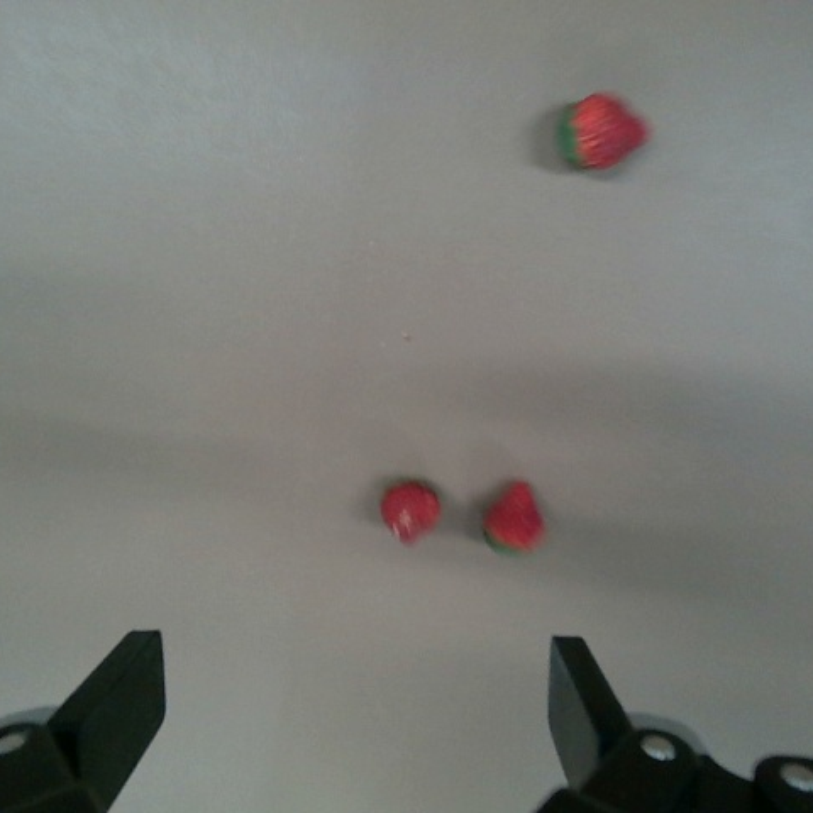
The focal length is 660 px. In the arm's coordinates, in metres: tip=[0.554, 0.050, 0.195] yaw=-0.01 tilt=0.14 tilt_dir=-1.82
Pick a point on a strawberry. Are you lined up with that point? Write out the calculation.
Strawberry: pixel (602, 131)
Spot straight below the gripper: (393, 429)
Gap right in the picture ≈ 0.096 m
Gap up in the picture ≈ 0.145 m
Picture right, in the arm's axes = (cos(yaw), sin(yaw)) = (cos(-0.01), sin(-0.01)) = (1.000, -0.010)
Picture up, in the arm's axes = (-sin(yaw), cos(yaw)) = (0.010, 1.000)
Move = gap right * picture right + gap up * picture up = 0.096 * (1.000, -0.010) + 0.145 * (0.010, 1.000) = (0.097, 0.144) m
Goal = tip + move = (0.554, 0.050) + (0.097, 0.144) = (0.651, 0.194) m
Length of the move = sqrt(0.097^2 + 0.144^2) = 0.174 m
Lined up (within 0.02 m)? 0.174 >= 0.02, so no
